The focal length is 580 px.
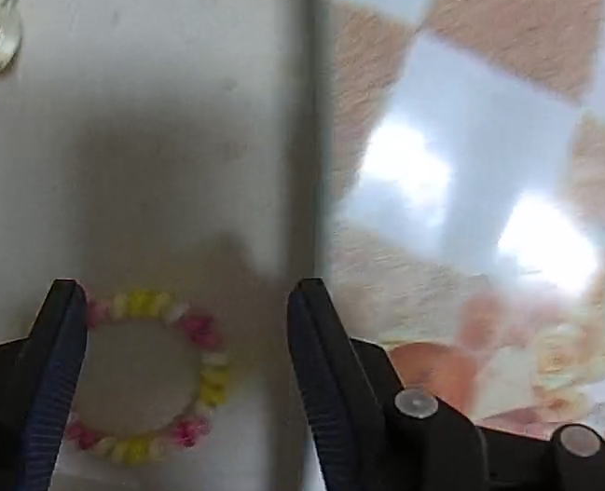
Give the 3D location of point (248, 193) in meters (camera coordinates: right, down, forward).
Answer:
(-0.017, -0.017, 0.183)

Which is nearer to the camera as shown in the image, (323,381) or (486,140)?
(323,381)

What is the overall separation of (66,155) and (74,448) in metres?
0.111

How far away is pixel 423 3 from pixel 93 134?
12.2 centimetres

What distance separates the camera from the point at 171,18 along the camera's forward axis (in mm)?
179

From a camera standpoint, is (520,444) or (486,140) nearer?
(520,444)

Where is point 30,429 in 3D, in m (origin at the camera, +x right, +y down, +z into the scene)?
(-0.039, 0.029, 0.076)

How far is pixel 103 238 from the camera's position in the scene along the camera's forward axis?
7.36 inches

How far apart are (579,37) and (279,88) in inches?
4.26

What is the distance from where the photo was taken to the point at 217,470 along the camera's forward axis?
192mm

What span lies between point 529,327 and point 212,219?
113mm

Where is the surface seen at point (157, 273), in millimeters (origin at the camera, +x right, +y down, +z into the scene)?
(-48, 10, 187)

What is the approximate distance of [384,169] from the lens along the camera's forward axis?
184 millimetres

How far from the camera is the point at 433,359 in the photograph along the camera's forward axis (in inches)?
7.40

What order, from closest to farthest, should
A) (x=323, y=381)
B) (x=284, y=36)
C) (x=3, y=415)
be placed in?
(x=3, y=415)
(x=323, y=381)
(x=284, y=36)

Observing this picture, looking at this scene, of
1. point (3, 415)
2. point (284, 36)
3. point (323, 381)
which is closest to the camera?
point (3, 415)

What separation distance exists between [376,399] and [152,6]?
15.2cm

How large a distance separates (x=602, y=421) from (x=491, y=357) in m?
0.055

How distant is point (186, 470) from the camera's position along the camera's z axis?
0.193 m

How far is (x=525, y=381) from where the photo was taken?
18.6 centimetres

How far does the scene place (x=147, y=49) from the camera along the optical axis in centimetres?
18.0

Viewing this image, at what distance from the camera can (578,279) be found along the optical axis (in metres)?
0.182
